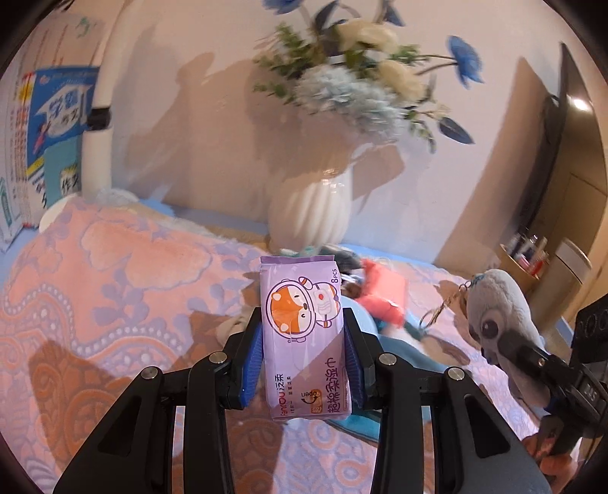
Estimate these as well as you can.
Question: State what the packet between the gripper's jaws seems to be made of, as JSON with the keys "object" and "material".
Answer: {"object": "packet", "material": "thin plastic film"}

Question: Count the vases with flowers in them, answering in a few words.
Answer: One vase

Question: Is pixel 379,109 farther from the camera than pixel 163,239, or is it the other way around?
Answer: Pixel 163,239

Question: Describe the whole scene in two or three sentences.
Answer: A black two-jawed gripper holds a purple packet printed with cartoon animals above a surface covered by a pinkish-orange patterned cloth. Behind it are a pile of assorted items and a white vase of blue and cream flowers against a pale wall. A grey plush toy hangs at the right, and books stand at the far left.

